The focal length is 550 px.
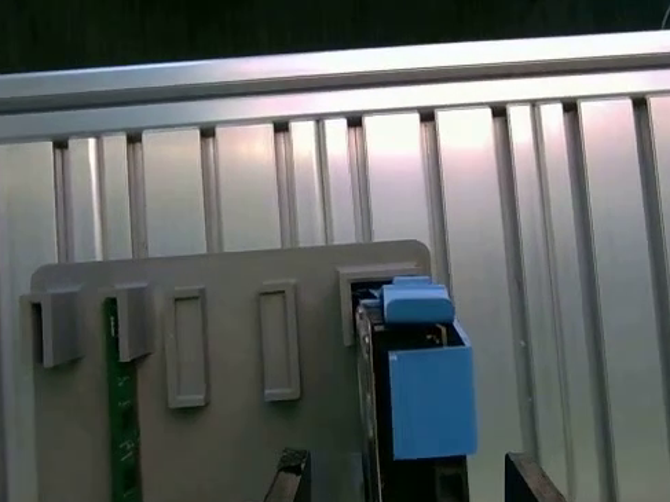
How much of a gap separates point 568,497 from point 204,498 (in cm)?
19.1

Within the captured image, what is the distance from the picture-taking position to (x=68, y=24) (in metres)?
1.128

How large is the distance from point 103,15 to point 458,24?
0.729 meters

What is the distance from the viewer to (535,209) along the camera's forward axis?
28.9cm

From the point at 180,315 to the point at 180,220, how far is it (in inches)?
2.01

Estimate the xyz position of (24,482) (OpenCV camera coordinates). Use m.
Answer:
(-0.159, 0.119, 0.292)

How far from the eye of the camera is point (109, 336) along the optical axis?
0.262m

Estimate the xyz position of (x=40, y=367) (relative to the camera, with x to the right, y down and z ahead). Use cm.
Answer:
(-15.0, 6.0, 28.9)

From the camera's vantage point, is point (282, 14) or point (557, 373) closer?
point (557, 373)

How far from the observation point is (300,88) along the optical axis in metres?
0.298

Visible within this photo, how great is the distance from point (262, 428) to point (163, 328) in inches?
2.82

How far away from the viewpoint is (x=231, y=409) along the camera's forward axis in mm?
283

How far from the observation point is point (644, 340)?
28.4 cm

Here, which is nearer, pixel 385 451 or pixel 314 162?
pixel 385 451

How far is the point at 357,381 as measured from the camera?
0.281 m

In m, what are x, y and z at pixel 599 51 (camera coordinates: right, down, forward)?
(0.146, -0.110, 0.287)

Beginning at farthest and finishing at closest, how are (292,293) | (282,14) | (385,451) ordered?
(282,14) → (292,293) → (385,451)

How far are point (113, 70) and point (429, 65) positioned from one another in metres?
0.170

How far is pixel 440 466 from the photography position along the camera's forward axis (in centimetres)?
13.5

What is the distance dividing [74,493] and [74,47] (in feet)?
3.523

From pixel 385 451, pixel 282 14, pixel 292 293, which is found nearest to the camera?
pixel 385 451

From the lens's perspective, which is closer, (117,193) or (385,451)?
(385,451)

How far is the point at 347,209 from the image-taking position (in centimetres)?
29.2
